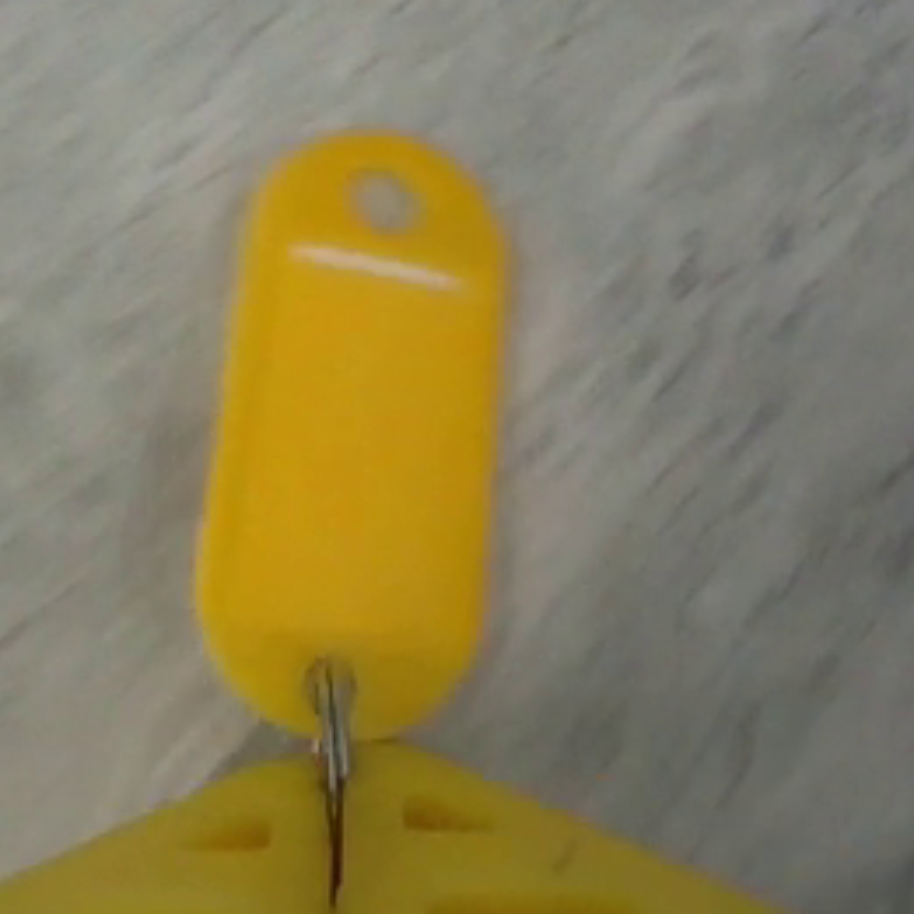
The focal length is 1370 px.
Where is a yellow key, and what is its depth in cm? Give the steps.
Position in the image: (351, 428)
Opposite edges: (334, 659), (380, 136)
Size in pixels = sqrt((380 - 334)**2 + (659 - 136)**2) = 525 px
Actual size ~ 4.1 cm
Depth = focal length * actual size / size in pixels = 1370 * 4.1 / 525 = 10.7 cm
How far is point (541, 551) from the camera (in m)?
0.11
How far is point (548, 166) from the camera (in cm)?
11.9
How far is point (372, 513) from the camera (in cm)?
10.3
